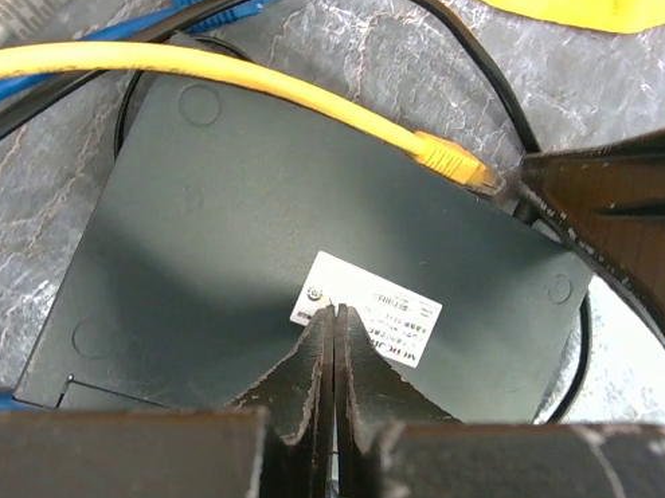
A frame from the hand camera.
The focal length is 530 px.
Point <435, 121> and point <410, 239>: distance?
1: 9.7 centimetres 2: 5.3 centimetres
2
Find the difference in distance from the camera, point <527, 279> versus point <292, 204>.
1: 3.1 centimetres 2: 1.0 centimetres 3: 1.8 centimetres 4: 0.6 centimetres
1
Can you tell me which is farther away, point <435, 121> or point <410, 239>?
1: point <410, 239> 2: point <435, 121>
2
I need to know which of point <625, 399> and point <203, 333> is farther from the camera.
1: point <625, 399> 2: point <203, 333>
1
Along the viewing direction, how far away is point <638, 79>?
1: 40.0 centimetres 2: 11.4 centimetres 3: 21.3 centimetres
3
What's the 3D distance point <625, 399> to point <203, 333>?
1: 19.9 centimetres 2: 41.2 centimetres
1
